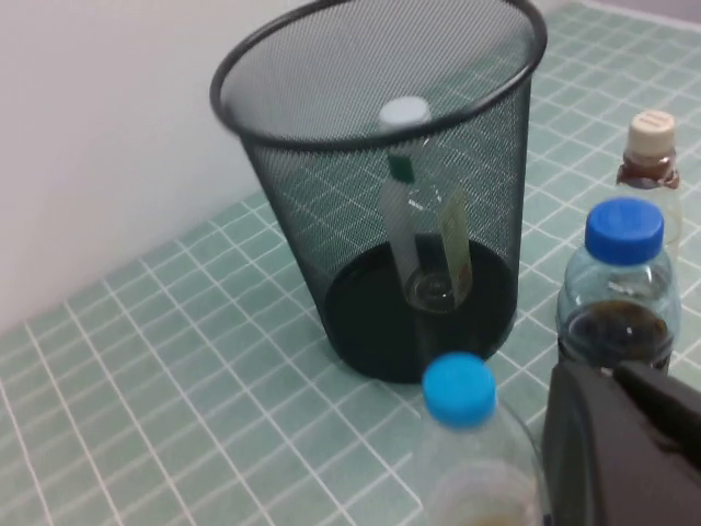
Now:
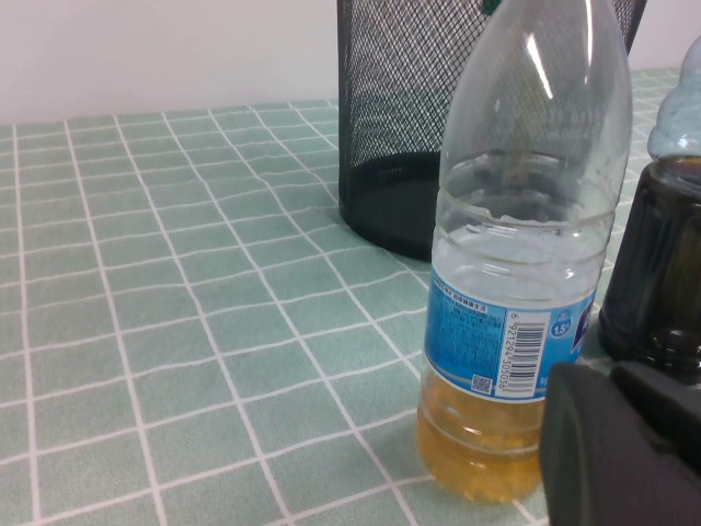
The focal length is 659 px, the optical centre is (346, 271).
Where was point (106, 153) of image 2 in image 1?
[118, 334]
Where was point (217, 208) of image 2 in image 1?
[232, 375]
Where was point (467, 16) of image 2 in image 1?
hidden
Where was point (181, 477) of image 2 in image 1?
out of view
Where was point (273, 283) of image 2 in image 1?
[304, 452]
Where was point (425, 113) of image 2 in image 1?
hidden
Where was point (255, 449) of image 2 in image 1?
out of view
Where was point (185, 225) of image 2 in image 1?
[214, 405]
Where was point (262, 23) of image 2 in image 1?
[198, 153]
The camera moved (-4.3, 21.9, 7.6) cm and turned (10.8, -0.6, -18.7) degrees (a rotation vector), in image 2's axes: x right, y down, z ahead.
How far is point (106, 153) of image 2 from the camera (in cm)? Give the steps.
Same point in image 1: (118, 334)
Lens distortion: small
Corrected for the turn = (118, 334) rotated by (-10.8, 0.6, 18.7) degrees = (91, 382)
Shift in y = 382 - 153 = 229 px
Pixels from centre = 382 - 271 = 111 px
Depth = (focal length * move down - pixels from centre * move ahead) / shift = (659 * 21.9 - 111 * 7.6) / 229 = (14432.1 - 843.6) / 229 = 13588.5 / 229 = 59.3 cm
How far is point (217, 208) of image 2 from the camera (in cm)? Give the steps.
Same point in image 1: (232, 375)
Lens distortion: small
Corrected for the turn = (232, 375) rotated by (-10.8, 0.6, 18.7) degrees = (185, 461)
Shift in y = 461 - 208 = 253 px
Pixels from centre = 461 - 271 = 190 px
Depth = (focal length * move down - pixels from centre * move ahead) / shift = (659 * 21.9 - 190 * 7.6) / 253 = (14432.1 - 1444) / 253 = 12988.1 / 253 = 51.3 cm
